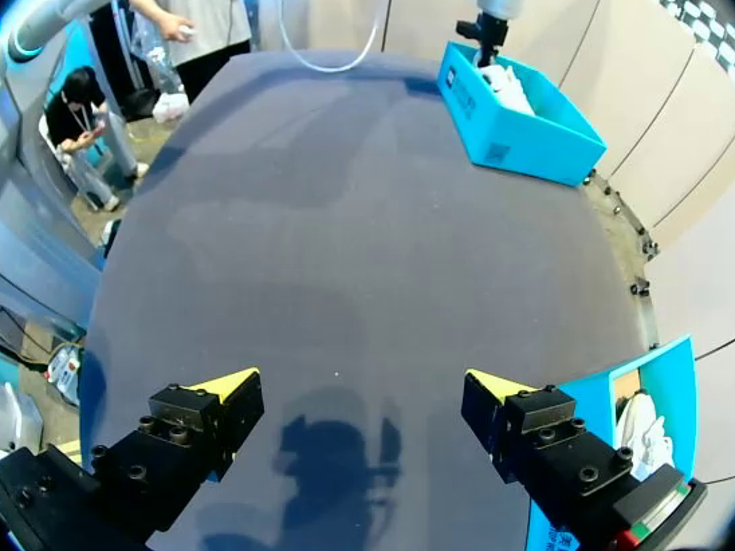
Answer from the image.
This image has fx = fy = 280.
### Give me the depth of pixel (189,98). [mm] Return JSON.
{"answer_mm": 810}

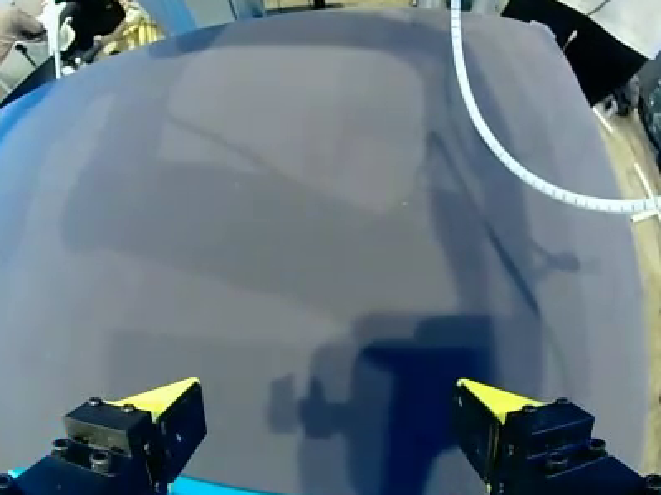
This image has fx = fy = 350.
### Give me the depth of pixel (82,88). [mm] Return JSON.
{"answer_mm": 493}

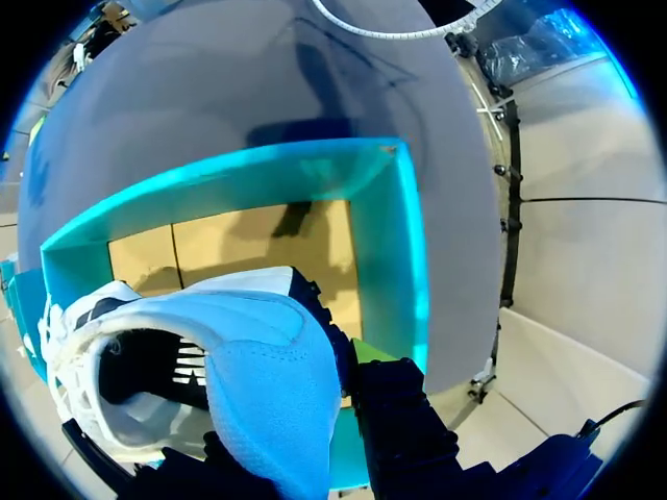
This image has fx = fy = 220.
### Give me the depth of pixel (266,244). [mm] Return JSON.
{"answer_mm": 228}

